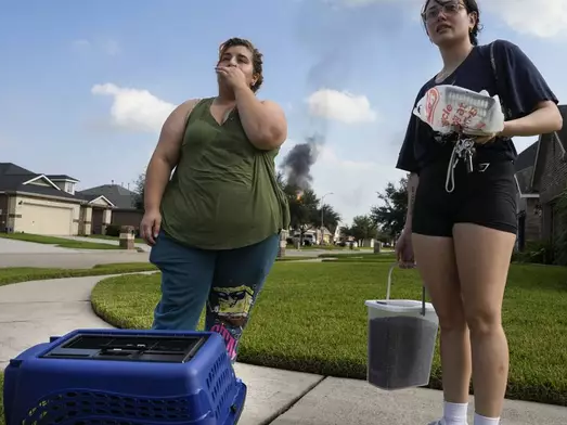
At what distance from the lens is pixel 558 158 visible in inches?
705

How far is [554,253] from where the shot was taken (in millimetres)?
14576

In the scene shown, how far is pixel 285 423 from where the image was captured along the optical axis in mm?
2268

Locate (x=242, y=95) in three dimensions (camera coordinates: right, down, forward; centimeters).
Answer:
(-15, -41, 191)

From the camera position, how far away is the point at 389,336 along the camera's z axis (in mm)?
2177

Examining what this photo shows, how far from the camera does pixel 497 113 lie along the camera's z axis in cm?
163

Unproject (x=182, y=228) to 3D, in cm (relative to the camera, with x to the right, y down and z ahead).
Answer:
(-36, 6, 191)

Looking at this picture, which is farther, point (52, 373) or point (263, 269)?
point (263, 269)

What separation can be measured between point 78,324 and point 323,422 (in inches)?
103

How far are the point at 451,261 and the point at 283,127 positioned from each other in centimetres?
75

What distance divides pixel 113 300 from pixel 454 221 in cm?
418

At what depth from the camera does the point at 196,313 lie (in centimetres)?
195

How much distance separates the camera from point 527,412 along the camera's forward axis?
246cm

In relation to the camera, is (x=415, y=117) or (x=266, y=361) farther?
(x=266, y=361)

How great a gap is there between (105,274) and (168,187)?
816 cm

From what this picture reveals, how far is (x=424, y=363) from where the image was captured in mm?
2265

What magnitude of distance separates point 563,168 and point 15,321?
55.1 ft

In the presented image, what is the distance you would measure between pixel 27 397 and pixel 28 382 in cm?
4

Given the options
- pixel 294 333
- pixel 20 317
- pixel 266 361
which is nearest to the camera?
pixel 266 361

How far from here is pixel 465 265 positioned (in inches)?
69.9

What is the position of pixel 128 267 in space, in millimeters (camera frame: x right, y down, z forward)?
(-3184, 1124, 10953)

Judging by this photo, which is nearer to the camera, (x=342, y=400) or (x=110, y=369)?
(x=110, y=369)

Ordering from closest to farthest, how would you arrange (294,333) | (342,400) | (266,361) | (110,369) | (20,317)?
(110,369)
(342,400)
(266,361)
(294,333)
(20,317)
